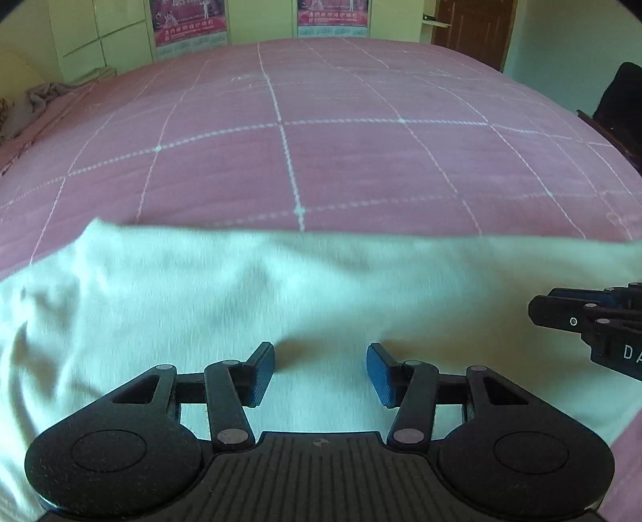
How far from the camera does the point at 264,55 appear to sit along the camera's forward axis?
0.655m

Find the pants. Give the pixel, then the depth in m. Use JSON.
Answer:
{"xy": [280, 289], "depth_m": 0.182}

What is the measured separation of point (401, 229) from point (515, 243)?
0.329ft

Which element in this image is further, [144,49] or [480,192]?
[144,49]

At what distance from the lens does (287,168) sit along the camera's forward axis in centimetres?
27.5

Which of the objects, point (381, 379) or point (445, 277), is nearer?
point (381, 379)

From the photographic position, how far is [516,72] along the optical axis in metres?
1.846

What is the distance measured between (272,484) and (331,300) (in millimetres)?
135

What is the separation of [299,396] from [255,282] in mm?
75

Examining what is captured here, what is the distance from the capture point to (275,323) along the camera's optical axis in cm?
17.2

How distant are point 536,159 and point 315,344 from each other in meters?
0.407

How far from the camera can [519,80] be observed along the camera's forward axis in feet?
6.077

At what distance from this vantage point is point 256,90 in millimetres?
390

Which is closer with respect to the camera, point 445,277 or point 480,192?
point 445,277

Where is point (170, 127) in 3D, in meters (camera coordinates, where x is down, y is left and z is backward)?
(-0.201, 0.203, -0.331)

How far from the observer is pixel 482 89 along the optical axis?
484 millimetres

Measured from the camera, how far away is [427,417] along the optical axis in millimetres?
69

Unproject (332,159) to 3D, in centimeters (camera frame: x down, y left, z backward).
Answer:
(-11.8, -1.2, -28.4)
